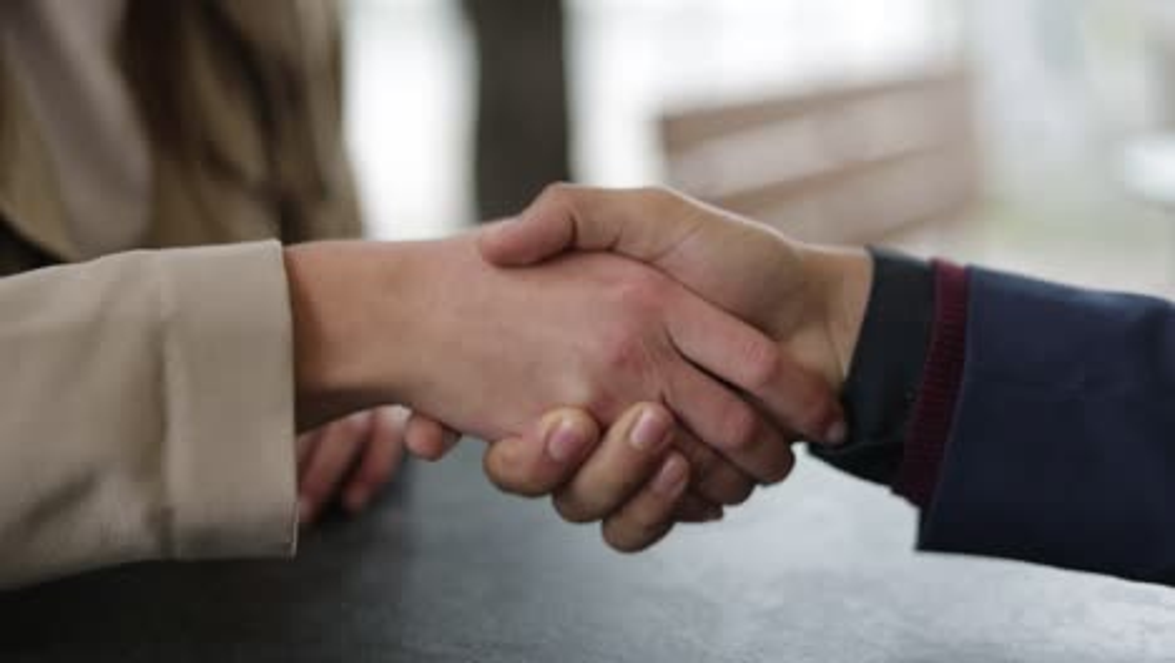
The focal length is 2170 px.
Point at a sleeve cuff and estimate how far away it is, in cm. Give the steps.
Pixel: (227, 403)
Opposite edges: (224, 247), (232, 556)
Size in the image = sqrt((232 - 224)^2 + (556 - 247)^2) = 309 px
Physical size: about 12.5 cm
Distance = focal length * physical size / size in the image = 2170 * 12.5 / 309 = 87.8 cm
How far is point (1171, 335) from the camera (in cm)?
97.1
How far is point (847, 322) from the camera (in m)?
1.025
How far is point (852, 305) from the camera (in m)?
1.026
